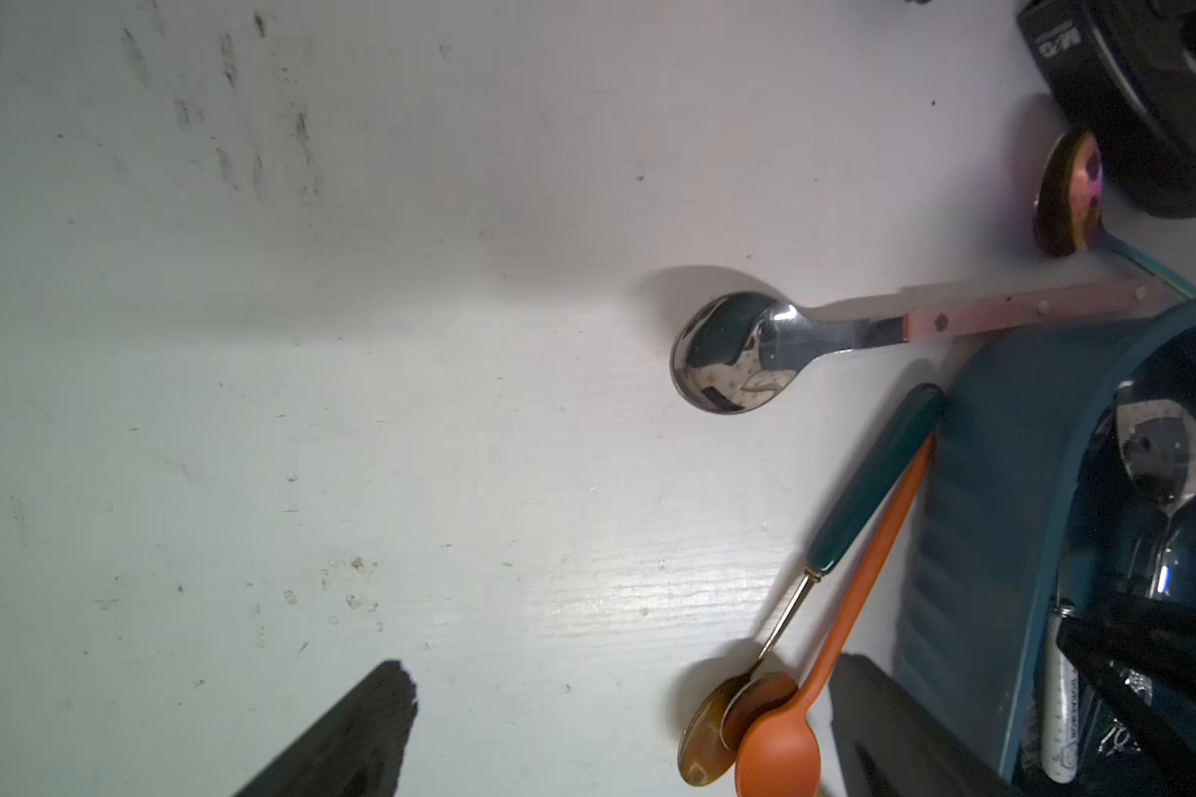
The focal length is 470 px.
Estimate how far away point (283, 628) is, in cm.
17.9
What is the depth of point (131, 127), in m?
0.143
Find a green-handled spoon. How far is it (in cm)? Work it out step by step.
Location: (707, 759)
Edges: (687, 782), (927, 383)
Span in the image = √((927 - 687)² + (782 - 383)²) = 466 px
Real span ≈ 18.8 cm
Depth = focal length · real span / span in the image = 470 · 18.8 / 466 = 19.0 cm
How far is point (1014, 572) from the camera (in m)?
0.155
